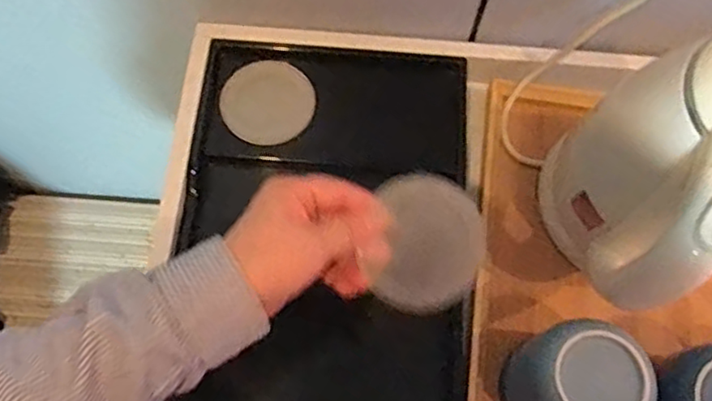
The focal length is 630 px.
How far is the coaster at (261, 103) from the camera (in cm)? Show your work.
Edge pixels: (218, 103), (316, 103)
Physical size ≈ 8.2 cm
Size in pixels = 316 - 218 = 98 px
Depth = focal length × physical size / size in pixels = 630 × 8.2 / 98 = 52.7 cm
